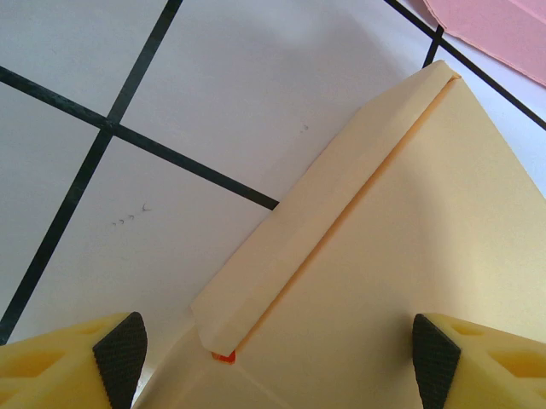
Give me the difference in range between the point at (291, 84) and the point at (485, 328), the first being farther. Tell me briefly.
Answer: My estimate is 0.046 m.
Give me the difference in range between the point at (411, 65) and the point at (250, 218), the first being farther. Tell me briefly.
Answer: My estimate is 0.025 m.
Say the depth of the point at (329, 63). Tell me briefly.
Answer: Its depth is about 0.130 m.
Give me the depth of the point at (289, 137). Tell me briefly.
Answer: 0.124 m or so.
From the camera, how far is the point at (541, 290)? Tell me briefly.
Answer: It's roughly 0.112 m from the lens.
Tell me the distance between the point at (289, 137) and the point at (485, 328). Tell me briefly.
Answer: Looks like 0.083 m.
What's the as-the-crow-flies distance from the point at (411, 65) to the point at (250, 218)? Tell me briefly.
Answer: 0.097 m or so.
